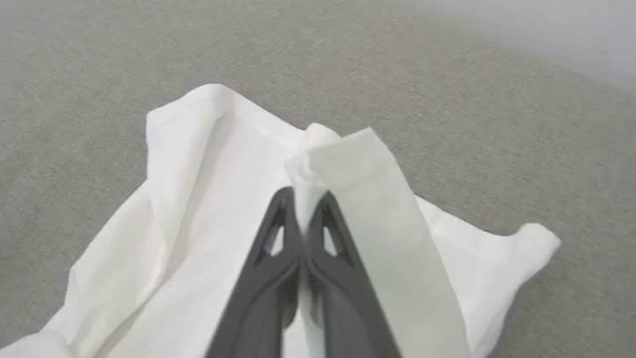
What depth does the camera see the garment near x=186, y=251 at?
Maybe 27.9cm.
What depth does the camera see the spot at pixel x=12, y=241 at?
Maybe 30.2cm.
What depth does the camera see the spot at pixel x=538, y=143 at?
Maybe 30.8cm.
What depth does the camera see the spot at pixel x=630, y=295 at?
Maybe 25.3cm.
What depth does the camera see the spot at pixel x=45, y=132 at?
Maybe 34.5cm.
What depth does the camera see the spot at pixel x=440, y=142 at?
Maybe 31.2cm.
